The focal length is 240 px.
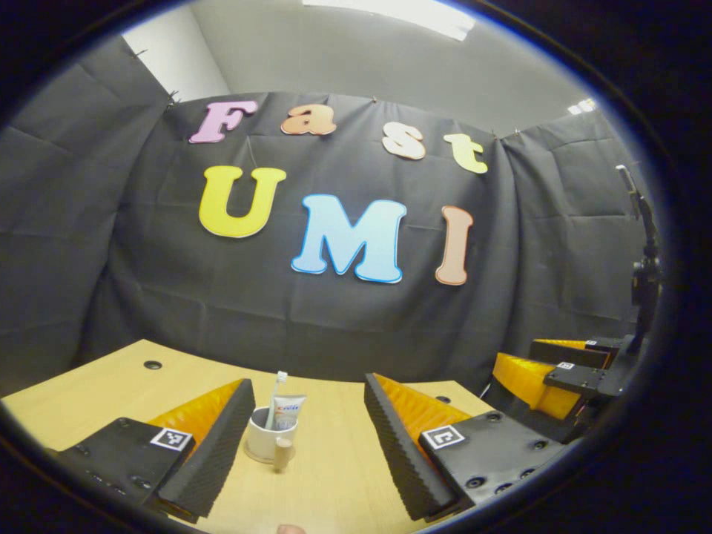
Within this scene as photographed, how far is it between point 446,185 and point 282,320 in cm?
97.6

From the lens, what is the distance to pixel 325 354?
33.43 inches

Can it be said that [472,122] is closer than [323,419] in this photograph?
No

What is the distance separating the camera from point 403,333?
0.901 meters

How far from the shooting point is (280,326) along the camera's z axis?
83.8 centimetres

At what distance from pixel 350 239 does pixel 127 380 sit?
92.3 centimetres

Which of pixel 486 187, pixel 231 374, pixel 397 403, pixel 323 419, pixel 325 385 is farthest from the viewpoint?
pixel 486 187

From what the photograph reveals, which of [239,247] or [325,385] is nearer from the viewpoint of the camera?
[325,385]

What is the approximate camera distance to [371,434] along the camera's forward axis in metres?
0.436

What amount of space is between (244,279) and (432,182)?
94.1 cm

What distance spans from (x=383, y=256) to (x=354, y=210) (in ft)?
0.787

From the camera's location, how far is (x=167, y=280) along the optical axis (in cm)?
76.9

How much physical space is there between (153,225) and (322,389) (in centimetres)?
107.0

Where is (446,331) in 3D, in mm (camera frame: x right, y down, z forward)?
(395, 302, 924)

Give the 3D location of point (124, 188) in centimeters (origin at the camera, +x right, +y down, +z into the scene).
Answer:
(-122.1, -52.1, 75.9)

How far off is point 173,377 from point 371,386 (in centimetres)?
64.4

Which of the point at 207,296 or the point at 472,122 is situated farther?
the point at 472,122

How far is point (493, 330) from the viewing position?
94.6cm

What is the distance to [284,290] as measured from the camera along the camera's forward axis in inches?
33.97

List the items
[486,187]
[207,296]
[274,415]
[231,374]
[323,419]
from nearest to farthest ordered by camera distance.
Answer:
[274,415] < [323,419] < [231,374] < [207,296] < [486,187]

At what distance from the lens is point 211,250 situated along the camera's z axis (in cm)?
83.3

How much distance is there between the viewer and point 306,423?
44.1cm

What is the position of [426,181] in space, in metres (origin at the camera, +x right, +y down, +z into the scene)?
(0.336, -0.434, 0.984)
